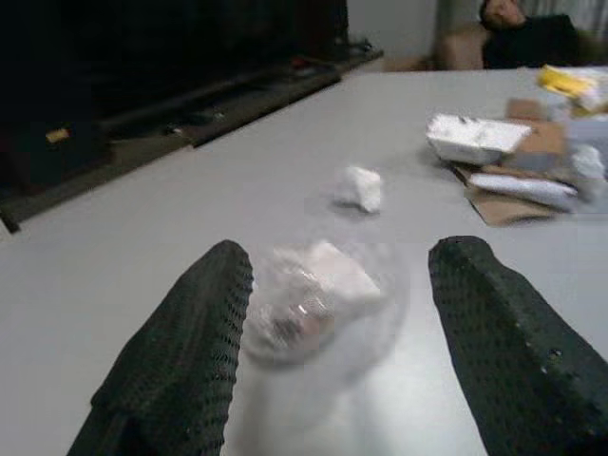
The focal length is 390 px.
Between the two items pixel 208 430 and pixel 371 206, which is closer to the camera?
pixel 208 430

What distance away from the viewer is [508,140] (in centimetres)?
43.9

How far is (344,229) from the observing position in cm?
41.1

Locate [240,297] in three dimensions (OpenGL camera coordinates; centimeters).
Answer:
(-1.7, -1.7, -9.4)

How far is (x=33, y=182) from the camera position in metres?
0.923

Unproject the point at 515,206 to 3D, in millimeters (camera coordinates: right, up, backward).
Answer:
(202, 20, -380)

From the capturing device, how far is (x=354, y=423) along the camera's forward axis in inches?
8.91

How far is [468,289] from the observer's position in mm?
80

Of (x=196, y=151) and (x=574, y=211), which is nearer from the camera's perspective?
(x=574, y=211)

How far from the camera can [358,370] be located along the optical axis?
25.8 cm

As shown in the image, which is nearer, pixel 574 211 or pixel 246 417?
pixel 246 417

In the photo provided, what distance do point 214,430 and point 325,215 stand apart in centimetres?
37.6

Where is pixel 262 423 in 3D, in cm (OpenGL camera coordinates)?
(-2.9, -12.0, -23.5)

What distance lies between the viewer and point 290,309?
23.9cm

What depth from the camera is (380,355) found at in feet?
0.870

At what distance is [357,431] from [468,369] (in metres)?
0.167

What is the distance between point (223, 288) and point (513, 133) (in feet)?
1.516

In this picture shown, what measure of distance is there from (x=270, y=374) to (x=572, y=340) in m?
0.231

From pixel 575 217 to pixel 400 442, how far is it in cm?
28.8

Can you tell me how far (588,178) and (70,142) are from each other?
1.064 m

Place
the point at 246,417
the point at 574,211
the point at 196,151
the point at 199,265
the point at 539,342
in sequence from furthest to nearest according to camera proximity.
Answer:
the point at 196,151 → the point at 574,211 → the point at 246,417 → the point at 199,265 → the point at 539,342

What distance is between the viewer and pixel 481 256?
0.269 ft

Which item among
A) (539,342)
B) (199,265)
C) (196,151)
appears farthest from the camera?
(196,151)
